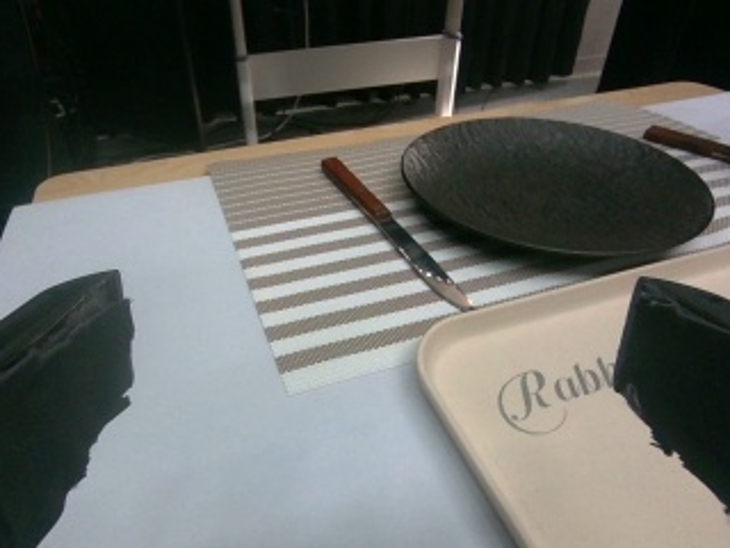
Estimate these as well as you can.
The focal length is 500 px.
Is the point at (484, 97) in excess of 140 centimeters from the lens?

Yes

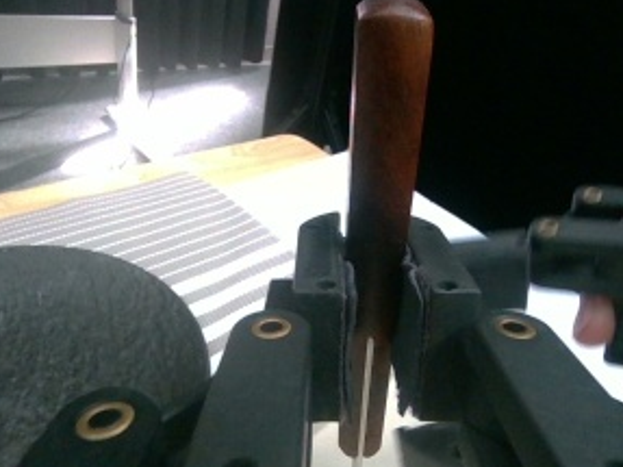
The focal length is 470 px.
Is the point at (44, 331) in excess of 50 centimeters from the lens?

No

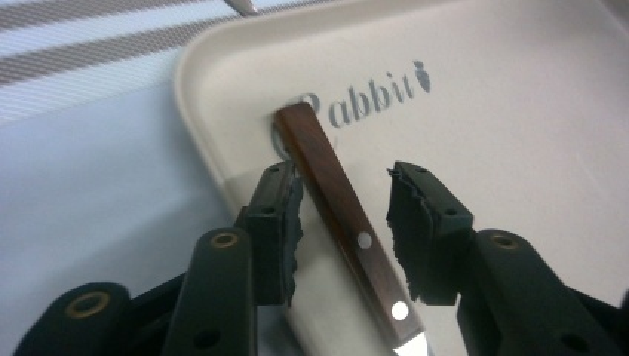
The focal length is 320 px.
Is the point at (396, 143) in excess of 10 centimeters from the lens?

Yes

